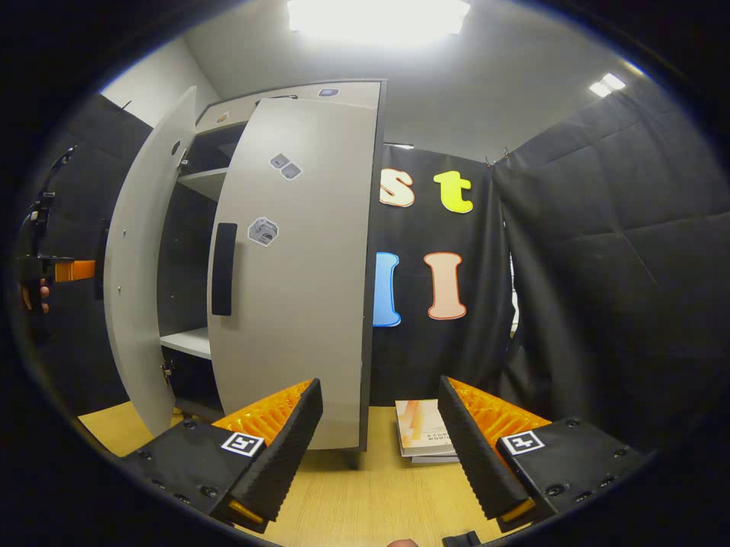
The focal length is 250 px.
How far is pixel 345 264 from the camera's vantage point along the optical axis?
356mm

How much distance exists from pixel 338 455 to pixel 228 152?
0.964 m

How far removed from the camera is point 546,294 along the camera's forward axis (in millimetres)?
704

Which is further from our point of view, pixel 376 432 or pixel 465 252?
pixel 465 252

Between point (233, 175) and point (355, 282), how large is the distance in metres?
0.276

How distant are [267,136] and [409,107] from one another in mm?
1382

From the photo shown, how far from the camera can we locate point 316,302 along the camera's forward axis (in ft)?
1.133

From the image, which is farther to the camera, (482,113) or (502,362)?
(482,113)

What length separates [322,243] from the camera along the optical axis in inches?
13.73

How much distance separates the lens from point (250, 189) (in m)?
0.318

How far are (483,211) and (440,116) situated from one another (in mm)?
789

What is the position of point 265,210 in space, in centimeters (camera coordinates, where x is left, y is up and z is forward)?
(14.9, 10.5, 32.6)

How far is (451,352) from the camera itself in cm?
86.4

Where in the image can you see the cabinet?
(287, 91)

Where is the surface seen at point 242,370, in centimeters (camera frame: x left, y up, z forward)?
(19.1, -16.7, 31.2)

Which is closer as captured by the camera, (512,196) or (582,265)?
(582,265)

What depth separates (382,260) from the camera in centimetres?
80.7

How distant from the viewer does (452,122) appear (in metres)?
1.113
